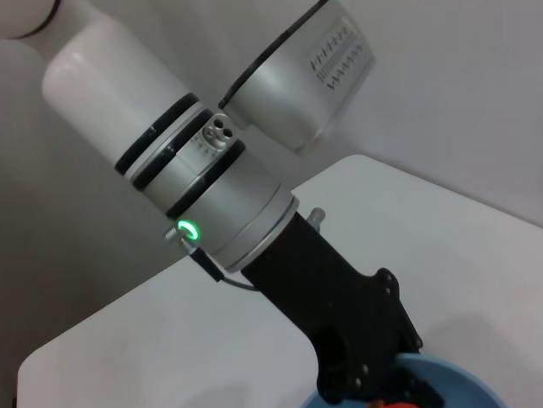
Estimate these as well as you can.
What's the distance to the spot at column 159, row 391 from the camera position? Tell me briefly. Close to 550 millimetres.
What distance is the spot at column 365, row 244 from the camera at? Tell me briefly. 619 millimetres, roughly.
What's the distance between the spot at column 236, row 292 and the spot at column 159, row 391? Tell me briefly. Just about 145 millimetres.
